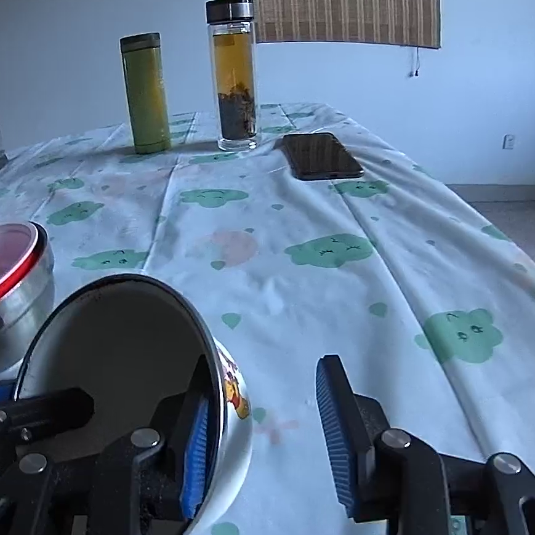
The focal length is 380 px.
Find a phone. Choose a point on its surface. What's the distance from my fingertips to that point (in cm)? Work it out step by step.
Where the fingertips would meet: at (268, 372), depth ≈ 12.9 cm
Phone: at (317, 156), depth ≈ 45.6 cm
Ahead = object depth - fingertip depth = 45.6 - 12.9 = 32.7 cm
Right of the fingertips ≈ 6.5 cm
Down from the fingertips ≈ -17.6 cm
Total distance = √(ahead² + right² + down²) = √(32.7² + 6.5² + (-17.6)²) = 37.7 cm
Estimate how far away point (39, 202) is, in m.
0.42
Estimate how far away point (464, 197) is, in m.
2.14
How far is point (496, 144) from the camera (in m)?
1.97
